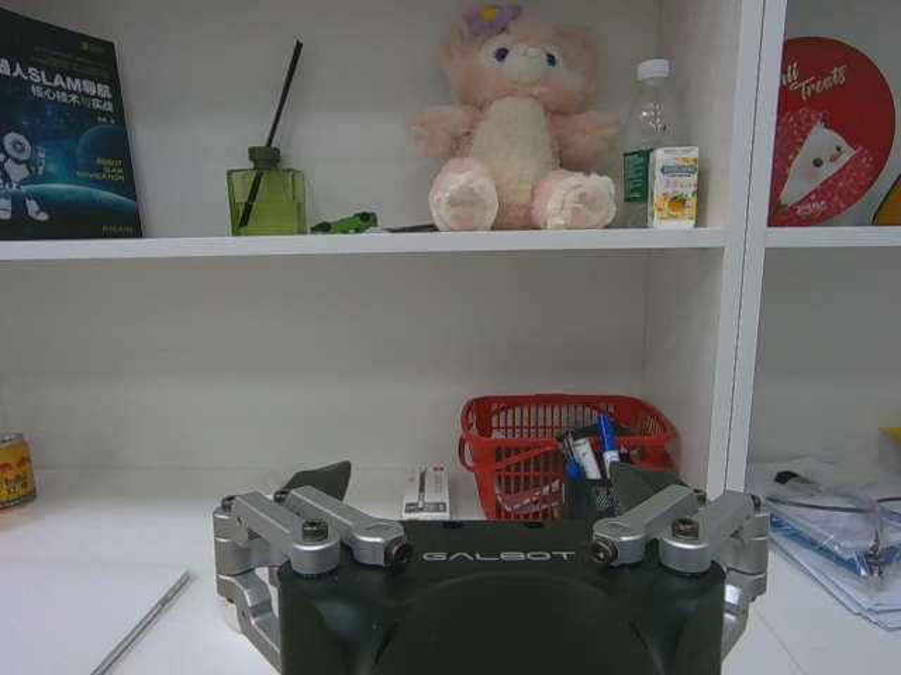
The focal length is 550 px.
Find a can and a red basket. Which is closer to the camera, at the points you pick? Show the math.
Can: pixel (17, 474), depth ≈ 71.5 cm
Red basket: pixel (514, 457), depth ≈ 62.2 cm
Comparison: 62.2 < 71.5
Answer: red basket
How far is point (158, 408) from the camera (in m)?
0.829
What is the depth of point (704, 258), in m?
0.567
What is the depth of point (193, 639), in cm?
47.6
